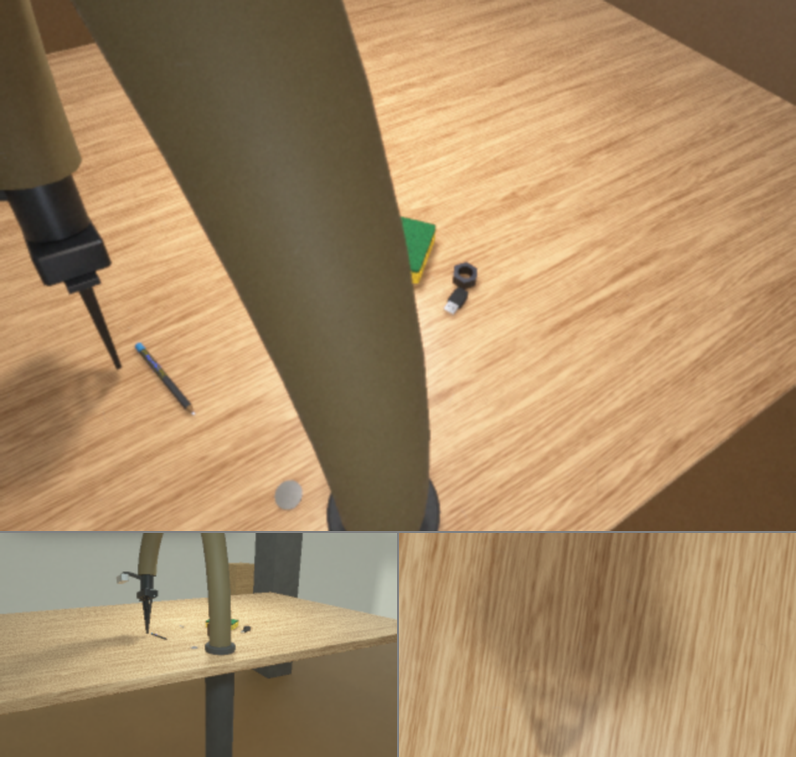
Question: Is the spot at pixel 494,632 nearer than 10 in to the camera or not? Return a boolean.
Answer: True

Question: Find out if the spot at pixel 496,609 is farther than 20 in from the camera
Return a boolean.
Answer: False

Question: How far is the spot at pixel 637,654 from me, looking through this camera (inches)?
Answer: 7.0

